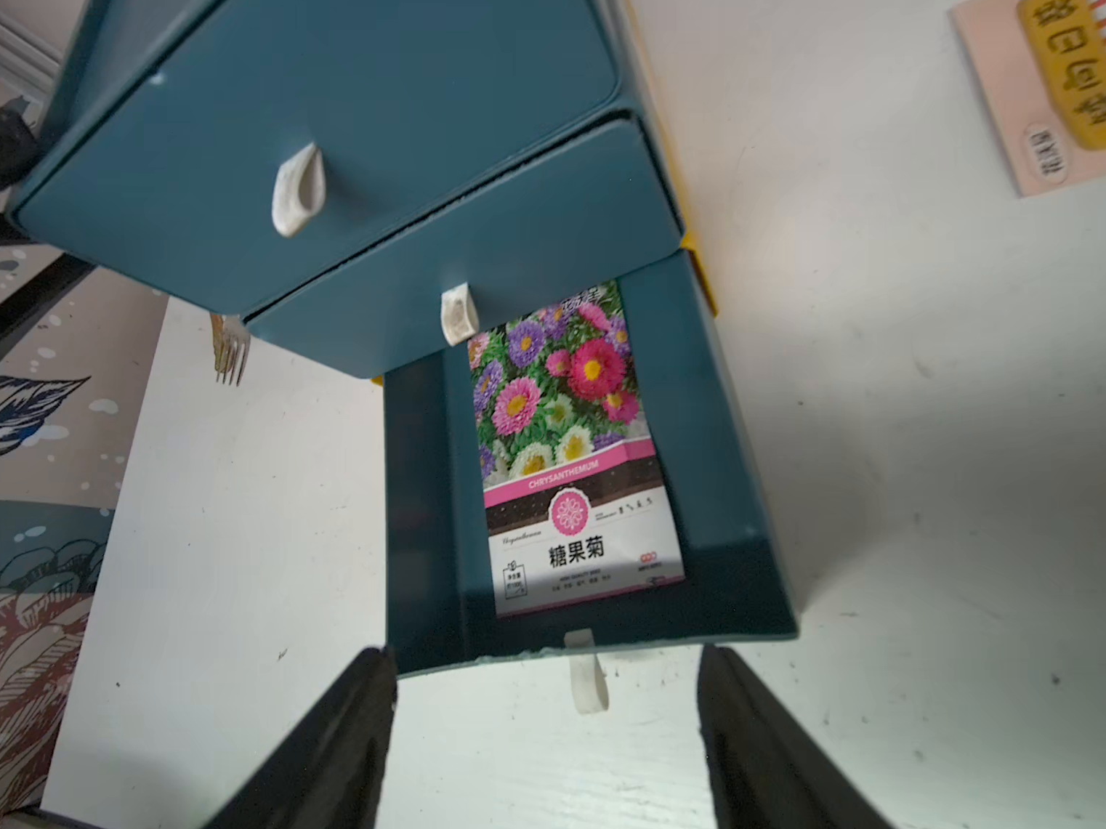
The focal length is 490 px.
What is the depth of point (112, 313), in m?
0.616
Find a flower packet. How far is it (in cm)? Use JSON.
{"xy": [580, 522], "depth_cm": 26.3}
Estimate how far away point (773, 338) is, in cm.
25.0
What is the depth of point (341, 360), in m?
0.246
